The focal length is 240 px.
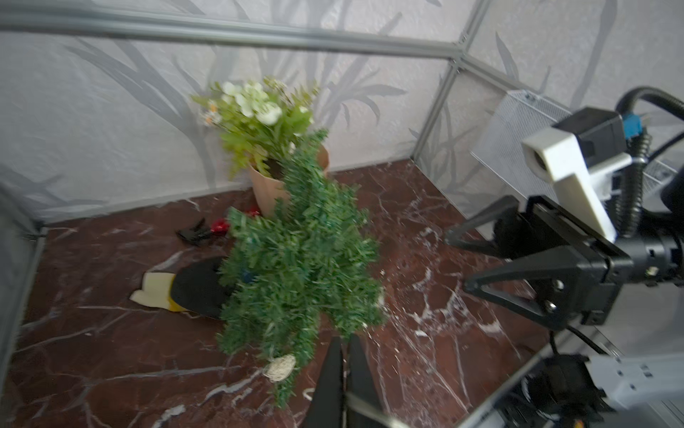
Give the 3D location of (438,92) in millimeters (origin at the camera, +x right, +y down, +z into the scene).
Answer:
(365, -421, 897)

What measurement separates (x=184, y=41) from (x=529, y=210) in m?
0.650

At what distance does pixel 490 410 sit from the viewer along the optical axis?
47.7cm

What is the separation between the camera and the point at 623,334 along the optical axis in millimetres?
601

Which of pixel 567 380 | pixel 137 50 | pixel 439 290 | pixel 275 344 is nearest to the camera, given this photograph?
pixel 275 344

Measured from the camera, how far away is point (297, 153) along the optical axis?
0.947 feet

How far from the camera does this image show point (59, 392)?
1.252ft

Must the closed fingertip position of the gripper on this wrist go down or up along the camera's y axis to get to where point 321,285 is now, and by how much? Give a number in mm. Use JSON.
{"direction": "down", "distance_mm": 30}

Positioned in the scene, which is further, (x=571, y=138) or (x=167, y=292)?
(x=167, y=292)

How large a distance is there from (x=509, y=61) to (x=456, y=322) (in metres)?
0.705

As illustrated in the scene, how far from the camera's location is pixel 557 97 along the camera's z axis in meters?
0.624

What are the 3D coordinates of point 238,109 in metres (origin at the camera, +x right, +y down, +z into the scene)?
(-0.193, -0.184, 0.455)

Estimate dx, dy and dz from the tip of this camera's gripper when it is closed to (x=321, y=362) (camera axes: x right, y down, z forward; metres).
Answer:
(-0.037, 0.226, 0.381)

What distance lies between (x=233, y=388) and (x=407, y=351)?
13.71 inches

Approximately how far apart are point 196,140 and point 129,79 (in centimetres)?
16.8

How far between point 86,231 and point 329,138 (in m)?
0.674

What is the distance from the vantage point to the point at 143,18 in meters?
0.428

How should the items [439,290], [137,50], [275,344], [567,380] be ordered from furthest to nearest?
[439,290] → [137,50] → [567,380] → [275,344]

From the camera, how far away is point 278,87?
1.588ft

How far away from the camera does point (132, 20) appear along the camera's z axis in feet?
1.386

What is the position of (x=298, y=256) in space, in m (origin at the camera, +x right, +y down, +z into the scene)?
(-0.044, 0.043, 0.251)

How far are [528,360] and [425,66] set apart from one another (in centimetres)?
82.8

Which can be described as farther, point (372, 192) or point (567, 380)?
point (372, 192)

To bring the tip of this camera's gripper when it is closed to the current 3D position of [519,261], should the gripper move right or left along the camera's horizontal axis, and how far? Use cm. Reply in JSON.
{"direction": "right", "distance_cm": 14.2}

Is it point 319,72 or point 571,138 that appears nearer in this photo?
point 571,138

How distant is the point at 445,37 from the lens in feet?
2.477

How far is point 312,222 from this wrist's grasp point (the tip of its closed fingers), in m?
0.161
